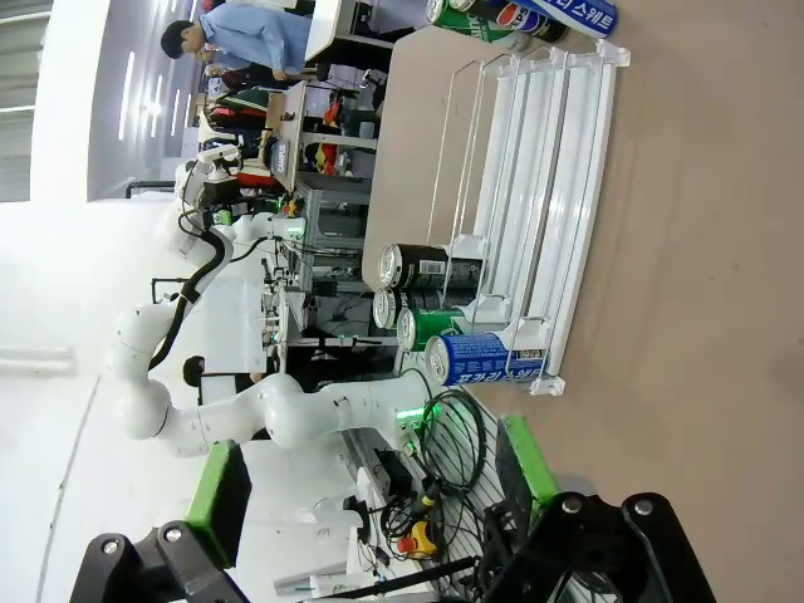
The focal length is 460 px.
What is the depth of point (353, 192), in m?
2.65
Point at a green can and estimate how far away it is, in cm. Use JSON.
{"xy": [479, 25], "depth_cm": 48.1}
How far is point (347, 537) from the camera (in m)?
2.89
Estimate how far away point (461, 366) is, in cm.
44.4
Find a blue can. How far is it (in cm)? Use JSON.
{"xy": [456, 358], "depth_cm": 44.3}
